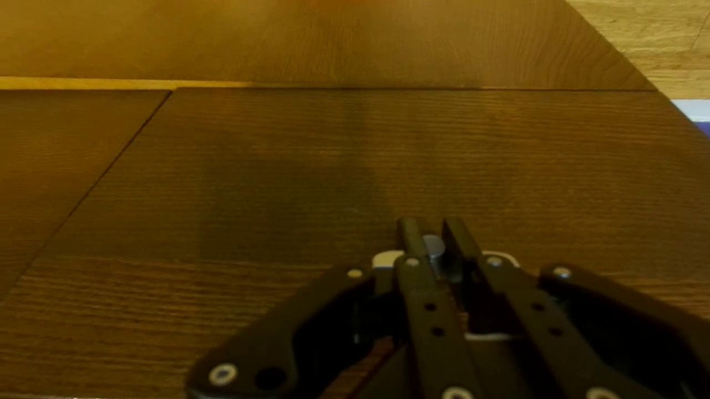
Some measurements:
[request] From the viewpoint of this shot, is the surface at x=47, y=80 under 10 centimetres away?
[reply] no
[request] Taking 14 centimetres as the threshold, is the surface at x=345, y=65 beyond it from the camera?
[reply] yes
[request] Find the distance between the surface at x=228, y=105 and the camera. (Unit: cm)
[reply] Around 28.6 centimetres.
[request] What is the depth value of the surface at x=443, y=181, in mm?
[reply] It's roughly 217 millimetres from the lens.
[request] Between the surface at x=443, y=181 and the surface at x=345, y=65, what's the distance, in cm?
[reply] That's roughly 15.7 centimetres.
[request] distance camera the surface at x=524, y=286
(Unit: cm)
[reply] Its depth is about 11.1 centimetres.
